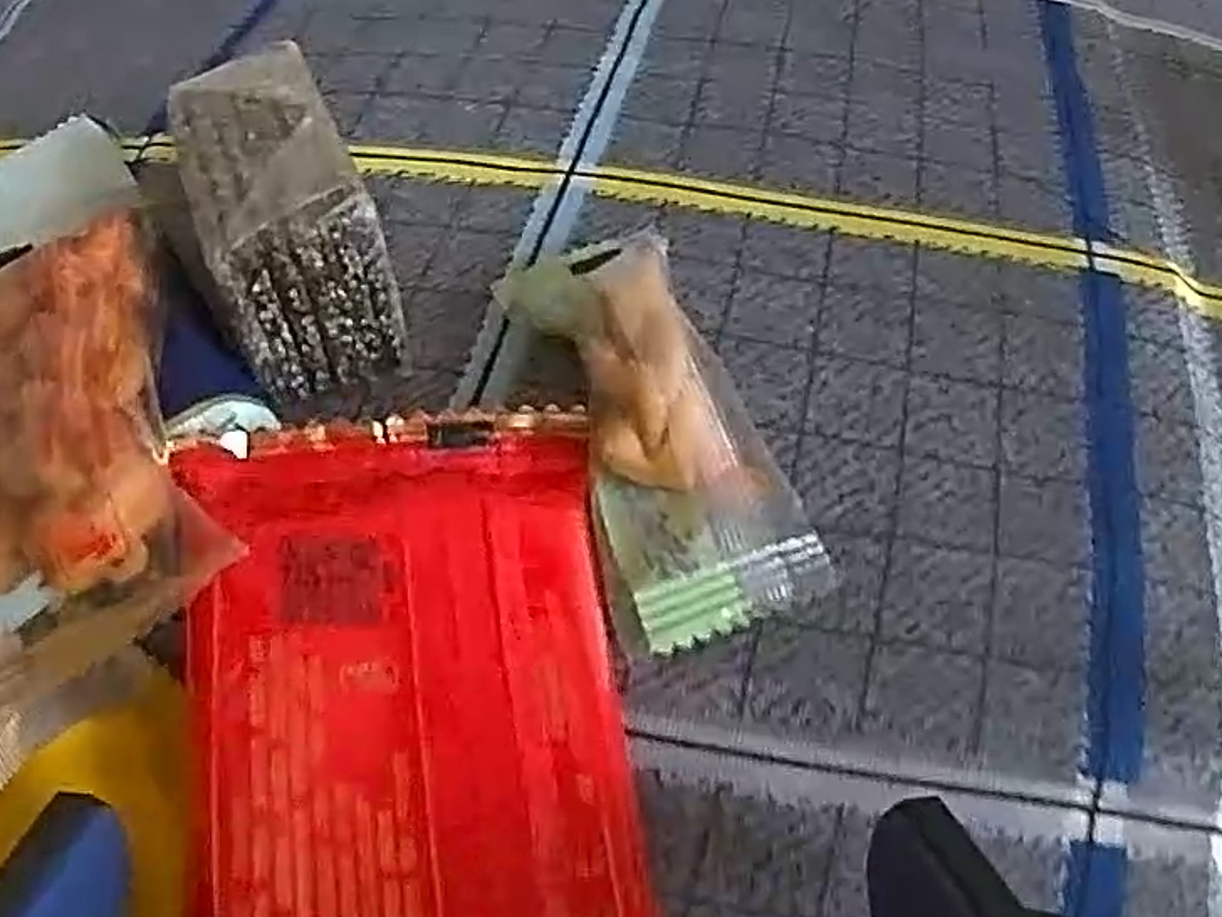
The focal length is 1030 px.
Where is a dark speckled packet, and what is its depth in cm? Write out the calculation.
Position in the image: (289, 242)
Opposite edges: (200, 269), (372, 197)
Span in pixels = √((372 - 200)² + (269 - 197)²) = 186 px
Real span ≈ 2.8 cm
Distance = focal length × real span / span in pixels = 1030 × 2.8 / 186 = 15.5 cm
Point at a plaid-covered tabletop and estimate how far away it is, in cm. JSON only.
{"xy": [1103, 57], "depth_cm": 20.5}
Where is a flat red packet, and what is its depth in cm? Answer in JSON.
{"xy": [415, 813], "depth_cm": 11.4}
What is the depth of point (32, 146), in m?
0.205
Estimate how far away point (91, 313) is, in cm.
14.3
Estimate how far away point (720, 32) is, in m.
0.221
